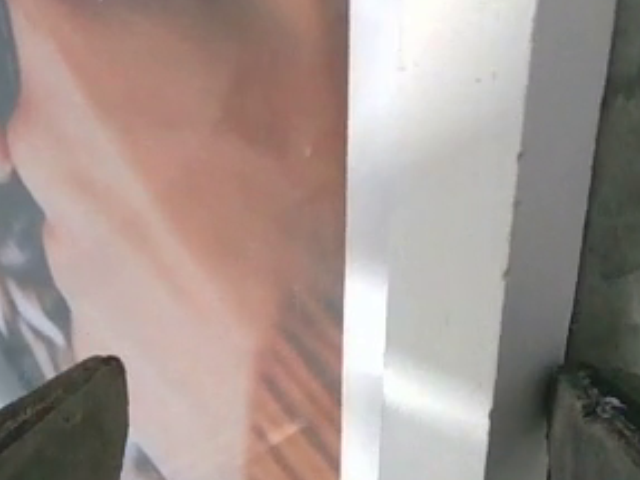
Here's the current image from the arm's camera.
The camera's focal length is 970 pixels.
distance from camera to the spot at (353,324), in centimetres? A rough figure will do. around 18 cm
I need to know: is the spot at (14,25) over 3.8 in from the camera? yes
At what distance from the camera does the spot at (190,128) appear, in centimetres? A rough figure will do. around 19 cm
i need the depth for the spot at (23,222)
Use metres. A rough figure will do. around 0.26 m
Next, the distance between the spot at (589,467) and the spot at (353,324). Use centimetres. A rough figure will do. around 7 cm
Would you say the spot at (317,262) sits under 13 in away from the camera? yes
